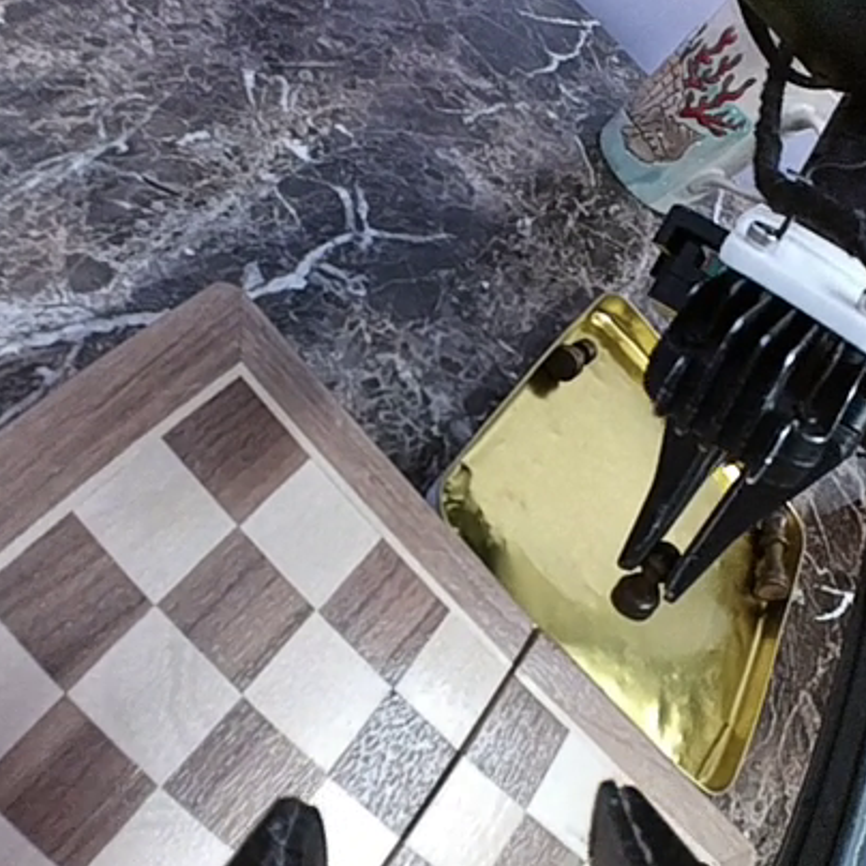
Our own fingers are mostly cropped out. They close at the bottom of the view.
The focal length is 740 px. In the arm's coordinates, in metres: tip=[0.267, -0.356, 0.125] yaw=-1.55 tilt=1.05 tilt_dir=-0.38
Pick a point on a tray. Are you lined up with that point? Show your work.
Tray: at (543, 491)
Spot straight below the gripper: (226, 810)
Offset right in the image ~ 0.114 m
Offset up in the image ~ 0.122 m
Image right, in the arm's axes = (cos(yaw), sin(yaw)) = (cos(-1.55), sin(-1.55)) = (0.021, -1.000)
Image up, in the arm's axes = (-sin(yaw), cos(yaw)) = (1.000, 0.021)
Move = offset right * image right + offset up * image up = 0.114 * (0.021, -1.000) + 0.122 * (1.000, 0.021) = (0.124, -0.111) m
Goal = tip + move = (0.267, -0.356) + (0.124, -0.111) = (0.391, -0.467) m
Length of the move = sqrt(0.124**2 + (-0.111)**2) = 0.166 m
Lined up (within 0.02 m)? 0.166 >= 0.02, so no
